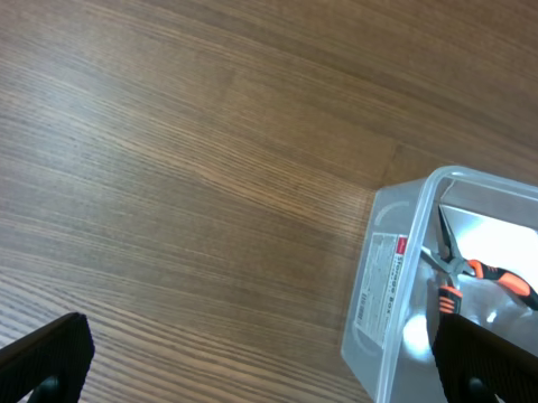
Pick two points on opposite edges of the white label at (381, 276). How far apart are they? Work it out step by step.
Actual span ≈ 8.0 cm
Opposite edges: (369, 337), (390, 233)
Span in the image = √((390 - 369)² + (337 - 233)²) = 106 px
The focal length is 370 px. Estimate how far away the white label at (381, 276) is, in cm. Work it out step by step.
Depth = focal length · actual span / span in the image = 370 · 8.0 / 106 = 27.9 cm
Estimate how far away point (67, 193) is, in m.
0.292
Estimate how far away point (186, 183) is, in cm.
30.8
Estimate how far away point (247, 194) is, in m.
0.317
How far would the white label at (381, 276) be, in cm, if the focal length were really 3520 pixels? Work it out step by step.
Depth = focal length · actual span / span in the image = 3520 · 8.0 / 106 = 265.7 cm
